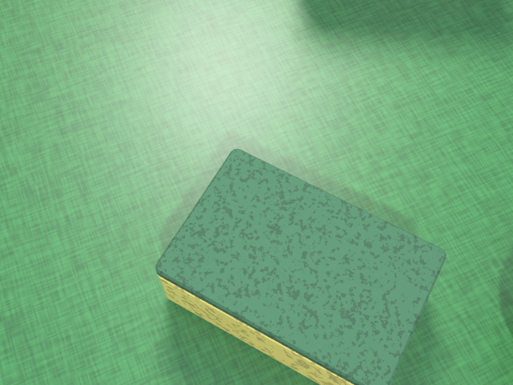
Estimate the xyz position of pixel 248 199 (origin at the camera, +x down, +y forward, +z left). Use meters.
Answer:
(0.003, 0.274, 0.003)

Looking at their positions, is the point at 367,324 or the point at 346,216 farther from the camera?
the point at 346,216

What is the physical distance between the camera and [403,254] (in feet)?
0.864

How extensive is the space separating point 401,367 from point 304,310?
0.211 feet

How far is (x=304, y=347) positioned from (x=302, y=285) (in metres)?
0.026

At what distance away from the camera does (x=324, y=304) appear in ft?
0.830

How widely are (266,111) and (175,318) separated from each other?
0.414 feet

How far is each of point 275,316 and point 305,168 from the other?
4.01 inches

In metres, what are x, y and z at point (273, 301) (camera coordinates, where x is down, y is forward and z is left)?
(0.045, 0.253, -0.007)

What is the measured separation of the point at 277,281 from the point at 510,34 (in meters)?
0.227

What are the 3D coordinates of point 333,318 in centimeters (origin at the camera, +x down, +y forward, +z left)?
(5.2, 25.0, -3.2)

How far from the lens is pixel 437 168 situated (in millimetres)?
329

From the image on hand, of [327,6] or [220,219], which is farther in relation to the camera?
[327,6]

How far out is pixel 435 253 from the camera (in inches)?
10.39

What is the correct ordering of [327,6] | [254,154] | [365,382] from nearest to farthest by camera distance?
[365,382] → [254,154] → [327,6]

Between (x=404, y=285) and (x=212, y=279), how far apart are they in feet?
0.264

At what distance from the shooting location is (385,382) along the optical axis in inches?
9.42

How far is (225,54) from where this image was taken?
0.361 m

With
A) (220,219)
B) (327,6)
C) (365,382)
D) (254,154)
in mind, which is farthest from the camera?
(327,6)

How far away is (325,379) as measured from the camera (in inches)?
10.32

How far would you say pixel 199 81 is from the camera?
0.352 m

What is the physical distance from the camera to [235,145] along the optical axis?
333 mm

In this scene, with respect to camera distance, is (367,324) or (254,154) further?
(254,154)
